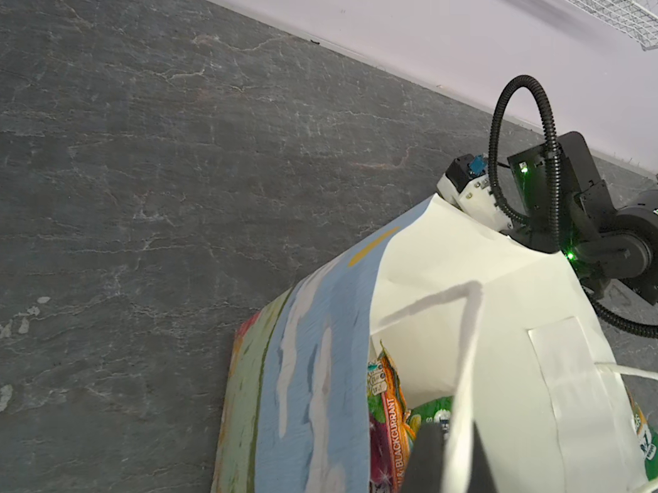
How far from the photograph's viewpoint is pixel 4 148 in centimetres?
45.1

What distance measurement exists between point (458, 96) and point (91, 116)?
19.70 inches

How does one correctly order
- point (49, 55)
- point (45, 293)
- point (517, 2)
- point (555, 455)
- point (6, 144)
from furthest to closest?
point (517, 2)
point (49, 55)
point (6, 144)
point (45, 293)
point (555, 455)

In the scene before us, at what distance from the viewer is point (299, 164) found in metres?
0.529

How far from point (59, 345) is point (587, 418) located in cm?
38.9

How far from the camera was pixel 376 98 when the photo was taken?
24.26 inches

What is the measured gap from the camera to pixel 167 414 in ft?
1.296

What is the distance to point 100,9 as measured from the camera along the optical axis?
542mm

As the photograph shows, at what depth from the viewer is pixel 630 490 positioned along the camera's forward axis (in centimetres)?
20.6

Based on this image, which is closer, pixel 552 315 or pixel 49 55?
pixel 552 315

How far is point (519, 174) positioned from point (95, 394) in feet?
1.243

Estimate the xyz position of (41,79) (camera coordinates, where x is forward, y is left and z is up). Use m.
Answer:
(0.489, 0.272, 0.158)

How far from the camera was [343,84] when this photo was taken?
0.606 metres

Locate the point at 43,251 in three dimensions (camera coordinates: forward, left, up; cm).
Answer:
(42.3, 22.6, 0.0)

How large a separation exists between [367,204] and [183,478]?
1.007 feet

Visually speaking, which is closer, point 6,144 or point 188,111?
point 6,144

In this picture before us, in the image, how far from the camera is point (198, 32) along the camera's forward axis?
569 millimetres

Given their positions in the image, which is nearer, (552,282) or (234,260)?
(552,282)

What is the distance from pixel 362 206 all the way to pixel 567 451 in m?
0.353

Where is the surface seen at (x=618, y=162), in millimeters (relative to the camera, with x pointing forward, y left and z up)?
(760, -600, 161)

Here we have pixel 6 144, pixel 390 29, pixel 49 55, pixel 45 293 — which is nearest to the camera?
pixel 45 293

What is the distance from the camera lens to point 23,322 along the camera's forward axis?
0.399m

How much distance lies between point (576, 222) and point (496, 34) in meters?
0.428
